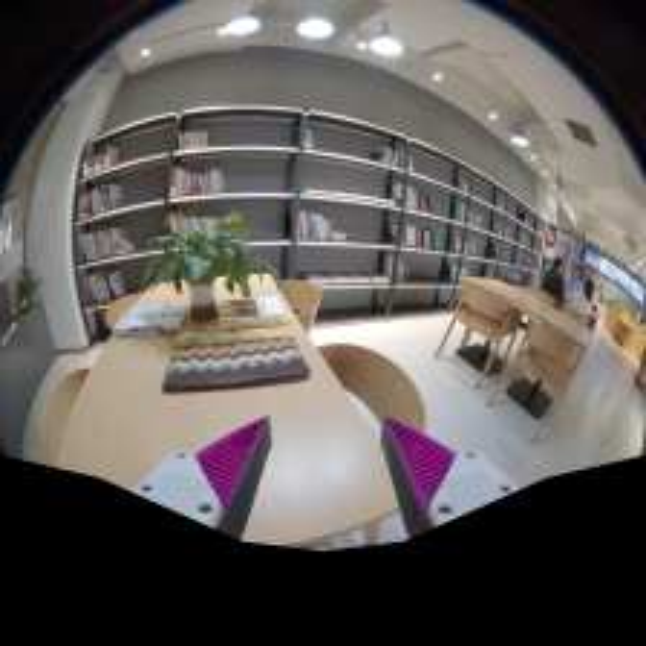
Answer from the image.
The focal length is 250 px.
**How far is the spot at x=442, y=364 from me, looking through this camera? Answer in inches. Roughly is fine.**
About 79 inches.

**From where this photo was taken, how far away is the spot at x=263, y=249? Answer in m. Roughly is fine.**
About 2.29 metres.

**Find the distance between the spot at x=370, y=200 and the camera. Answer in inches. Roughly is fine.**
About 85 inches.

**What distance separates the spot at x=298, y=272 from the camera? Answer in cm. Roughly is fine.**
About 250 centimetres.

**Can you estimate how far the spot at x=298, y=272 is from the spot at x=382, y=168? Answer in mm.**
About 1356 millimetres.

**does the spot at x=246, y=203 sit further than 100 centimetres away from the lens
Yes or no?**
Yes.

